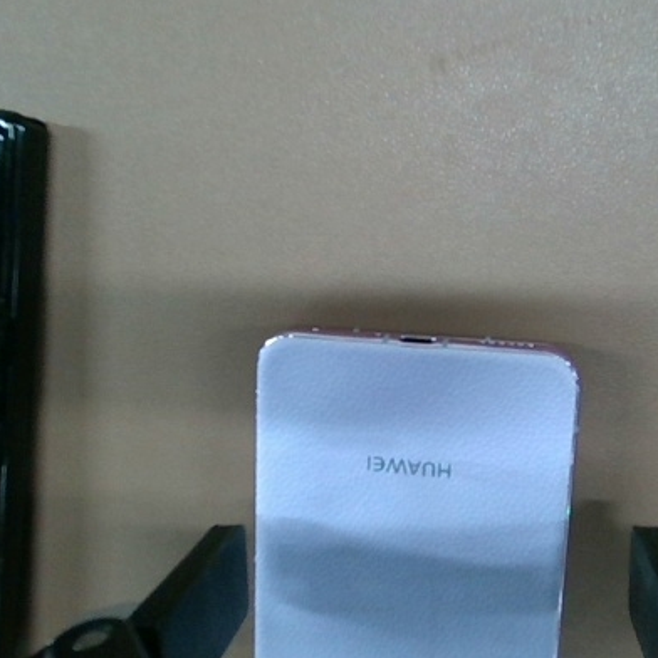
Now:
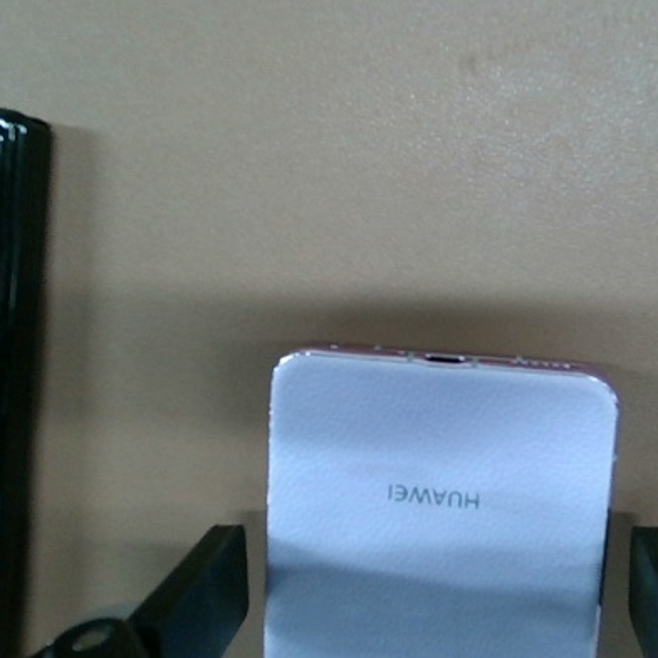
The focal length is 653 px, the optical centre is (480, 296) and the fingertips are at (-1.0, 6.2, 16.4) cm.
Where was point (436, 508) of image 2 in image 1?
[411, 477]
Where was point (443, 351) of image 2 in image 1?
[417, 333]
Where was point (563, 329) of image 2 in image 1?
[530, 312]
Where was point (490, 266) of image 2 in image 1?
[462, 253]
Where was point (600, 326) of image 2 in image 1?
[564, 308]
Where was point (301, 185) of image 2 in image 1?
[283, 179]
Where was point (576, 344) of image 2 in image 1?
[542, 326]
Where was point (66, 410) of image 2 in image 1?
[67, 396]
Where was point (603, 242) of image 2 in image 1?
[566, 230]
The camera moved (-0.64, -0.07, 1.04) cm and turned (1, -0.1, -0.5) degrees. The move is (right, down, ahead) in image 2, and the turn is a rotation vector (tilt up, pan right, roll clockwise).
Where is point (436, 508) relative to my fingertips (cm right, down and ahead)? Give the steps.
In image 1: (411, 477)
Lens distortion: small
Corrected for the turn = (411, 477) rotated by (-1, 0.1, 0.5) degrees = (410, 489)
Shift in x = 410 - 436 = -26 px
Pixels from centre = 410 - 480 = -70 px
Depth = (focal length · move right - pixels from centre · move ahead) / shift = (653 · (-0.64) - (-70) · 1.04) / (-26) = (-417.92 - (-72.8)) / (-26) = -345.12 / (-26) = 13.3 cm
Right of the camera = (x - centre x) · depth / focal length = (436 - 480) · 13.3 / 653 = -0.9 cm
Down from the camera = (y - centre y) · depth / focal length = (508 - 296) · 13.3 / 653 = 4.3 cm
From the fingertips = (right, down, depth) - fingertips = (-0.9, 4.3, 13.3) - (-1.0, 6.2, 16.4) = (0.1, -1.9, -3.1) cm
Between the fingers? no
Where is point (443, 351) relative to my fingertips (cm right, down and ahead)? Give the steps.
In image 1: (417, 333)
Lens distortion: small
Corrected for the turn = (417, 333) rotated by (-1, 0.1, 0.5) degrees = (418, 344)
Shift in x = 418 - 443 = -25 px
Pixels from centre = 418 - 480 = -62 px
Depth = (focal length · move right - pixels from centre · move ahead) / shift = (653 · (-0.64) - (-62) · 1.04) / (-25) = (-417.92 - (-64.48)) / (-25) = -353.44 / (-25) = 14.1 cm
Right of the camera = (x - centre x) · depth / focal length = (443 - 480) · 14.1 / 653 = -0.8 cm
Down from the camera = (y - centre y) · depth / focal length = (351 - 296) · 14.1 / 653 = 1.2 cm
From the fingertips = (right, down, depth) - fingertips = (-0.8, 1.2, 14.1) - (-1.0, 6.2, 16.4) = (0.2, -5.0, -2.3) cm
Between the fingers? no
